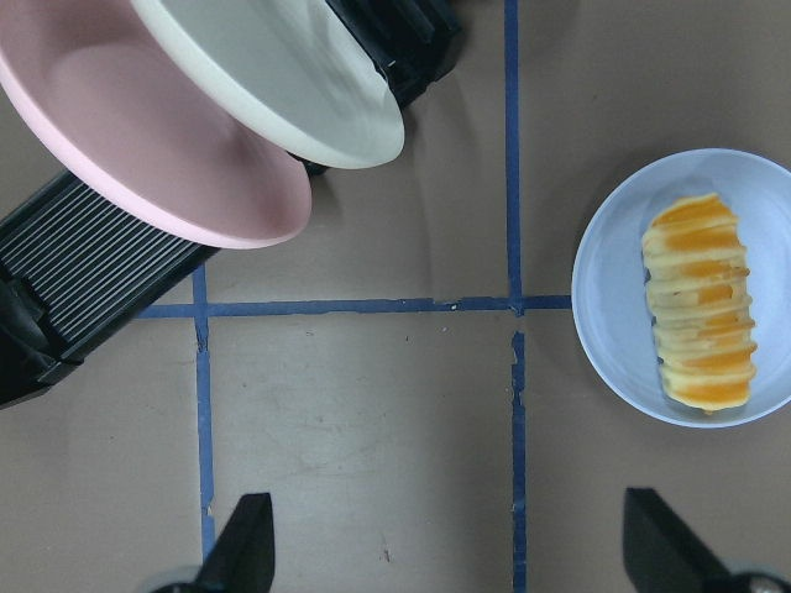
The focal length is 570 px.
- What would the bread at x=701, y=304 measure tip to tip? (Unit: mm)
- 153 mm
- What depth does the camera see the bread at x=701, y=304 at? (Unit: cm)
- 38.8 cm
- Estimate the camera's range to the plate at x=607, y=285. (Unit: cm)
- 42.8 cm
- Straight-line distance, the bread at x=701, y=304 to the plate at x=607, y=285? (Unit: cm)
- 6.5 cm
